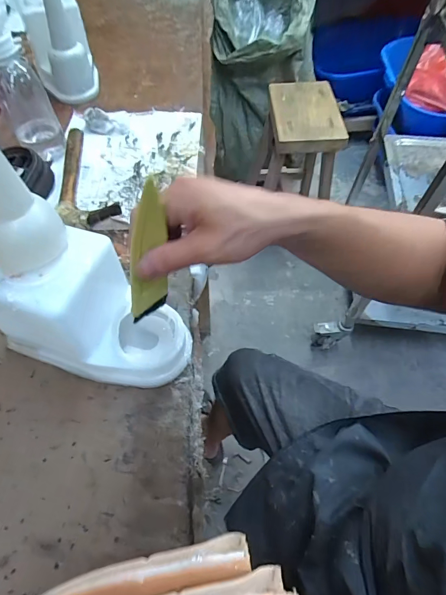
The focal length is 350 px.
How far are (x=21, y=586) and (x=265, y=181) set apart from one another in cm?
145.7

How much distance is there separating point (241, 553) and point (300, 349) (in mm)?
1069

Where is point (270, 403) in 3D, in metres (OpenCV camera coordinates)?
(0.075, 0.171, 0.550)

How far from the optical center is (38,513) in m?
0.286

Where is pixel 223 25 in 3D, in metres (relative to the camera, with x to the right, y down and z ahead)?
(-0.005, -0.916, 1.265)

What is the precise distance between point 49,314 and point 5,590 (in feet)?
0.744

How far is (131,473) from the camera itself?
310 mm

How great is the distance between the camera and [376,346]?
1182mm

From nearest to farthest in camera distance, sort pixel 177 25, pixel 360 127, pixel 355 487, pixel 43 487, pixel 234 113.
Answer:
pixel 43 487
pixel 355 487
pixel 177 25
pixel 234 113
pixel 360 127

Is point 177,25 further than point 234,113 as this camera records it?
No

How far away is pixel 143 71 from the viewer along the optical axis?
0.733 m

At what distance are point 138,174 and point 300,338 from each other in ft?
2.704

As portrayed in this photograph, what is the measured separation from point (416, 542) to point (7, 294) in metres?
0.404

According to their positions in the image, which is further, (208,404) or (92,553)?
(208,404)

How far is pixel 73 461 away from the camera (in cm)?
31.4

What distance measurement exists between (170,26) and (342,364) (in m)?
1.041

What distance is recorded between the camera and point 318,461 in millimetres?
462

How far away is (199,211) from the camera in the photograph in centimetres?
24.6

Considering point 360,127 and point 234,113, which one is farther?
point 360,127

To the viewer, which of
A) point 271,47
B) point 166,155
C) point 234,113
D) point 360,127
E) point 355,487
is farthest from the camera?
point 360,127

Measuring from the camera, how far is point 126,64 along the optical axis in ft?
2.479

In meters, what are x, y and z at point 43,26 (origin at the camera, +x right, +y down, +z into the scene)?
(-0.311, -0.462, 0.616)

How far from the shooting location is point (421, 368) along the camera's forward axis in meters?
1.142
